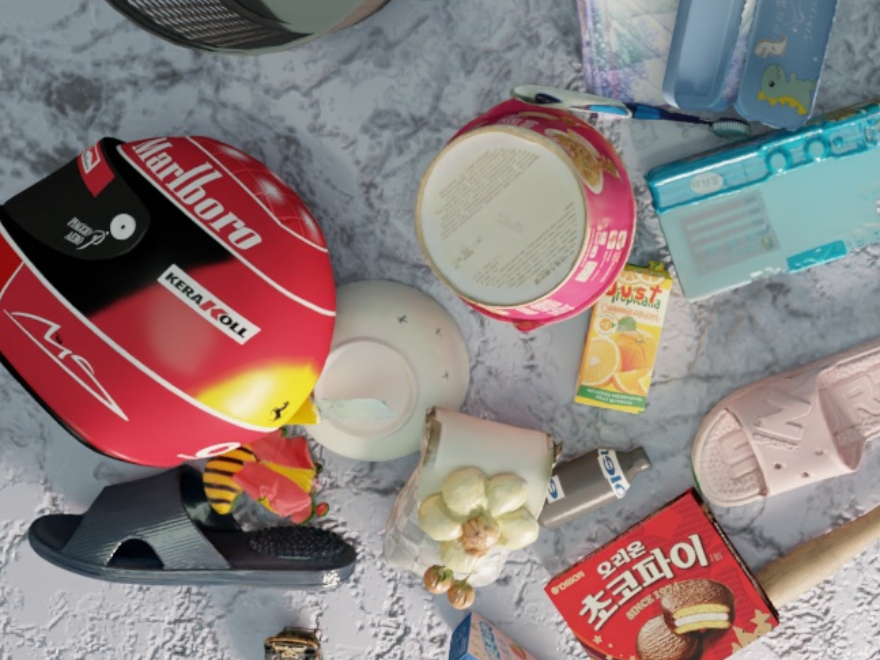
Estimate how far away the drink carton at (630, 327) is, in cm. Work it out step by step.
Edges: (652, 260), (619, 411)
Actual span parallel to the image plane ≈ 12.8 cm
Span in the image = √((652 − 619)² + (411 − 260)²) = 155 px
Focal length ≈ 1250 px
Depth = focal length × actual span / span in the image = 1250 × 12.8 / 155 = 103.2 cm
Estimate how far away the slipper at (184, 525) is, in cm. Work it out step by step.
Edges: (26, 539), (353, 547)
Actual span parallel to the image plane ≈ 26.9 cm
Span in the image = √((353 − 26)² + (547 − 539)²) = 327 px
Depth = focal length × actual span / span in the image = 1250 × 26.9 / 327 = 102.8 cm
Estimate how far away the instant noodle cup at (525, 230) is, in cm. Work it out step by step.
Edges: (525, 102), (525, 331)
Actual span parallel to the image plane ≈ 17.8 cm
Span in the image = 331 − 102 = 229 px
Depth = focal length × actual span / span in the image = 1250 × 17.8 / 229 = 97.2 cm
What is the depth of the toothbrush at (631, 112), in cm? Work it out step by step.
Edges: (511, 90), (752, 133)
Actual span parallel to the image plane ≈ 18.8 cm
Span in the image = √((752 − 511)² + (133 − 90)²) = 245 px
Depth = focal length × actual span / span in the image = 1250 × 18.8 / 245 = 95.9 cm
